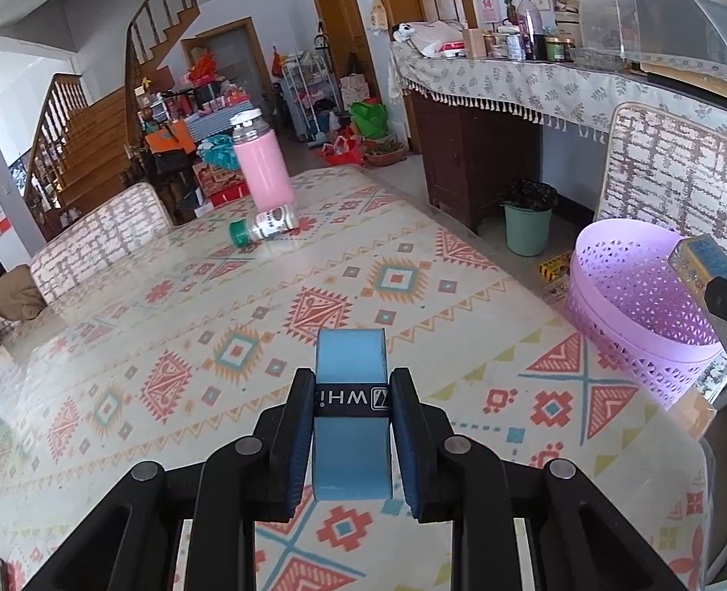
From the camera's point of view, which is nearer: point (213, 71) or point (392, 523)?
point (392, 523)

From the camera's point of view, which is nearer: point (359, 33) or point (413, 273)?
point (413, 273)

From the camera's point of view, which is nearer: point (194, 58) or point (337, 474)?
point (337, 474)

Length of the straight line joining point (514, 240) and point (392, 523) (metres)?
1.51

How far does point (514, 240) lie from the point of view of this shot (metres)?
1.48

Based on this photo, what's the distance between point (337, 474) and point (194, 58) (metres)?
4.77

